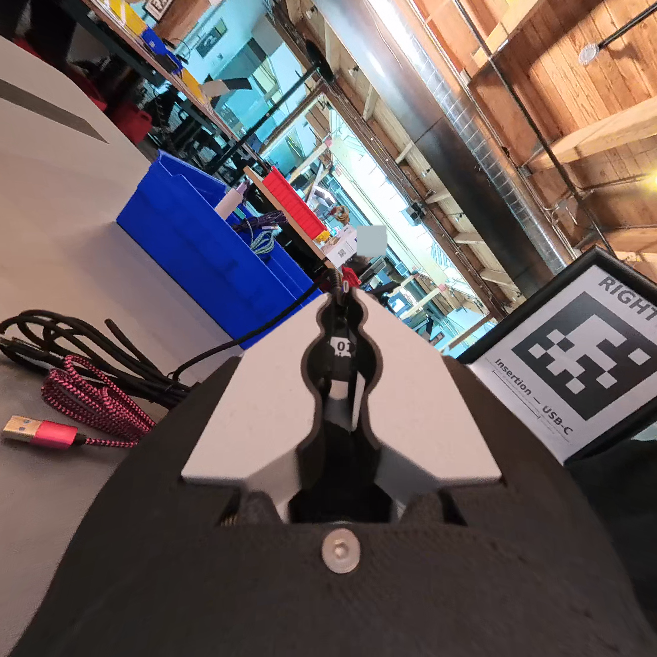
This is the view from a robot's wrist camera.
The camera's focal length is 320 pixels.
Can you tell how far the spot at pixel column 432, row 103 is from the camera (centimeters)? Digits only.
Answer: 370.7
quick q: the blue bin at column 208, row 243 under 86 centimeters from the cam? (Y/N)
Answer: Y
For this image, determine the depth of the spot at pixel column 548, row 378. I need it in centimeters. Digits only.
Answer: 51.6
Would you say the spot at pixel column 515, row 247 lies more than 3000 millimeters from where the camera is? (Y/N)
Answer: Y
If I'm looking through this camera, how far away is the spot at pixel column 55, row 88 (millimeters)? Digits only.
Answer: 549
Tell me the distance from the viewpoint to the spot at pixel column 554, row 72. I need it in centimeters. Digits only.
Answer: 294.2
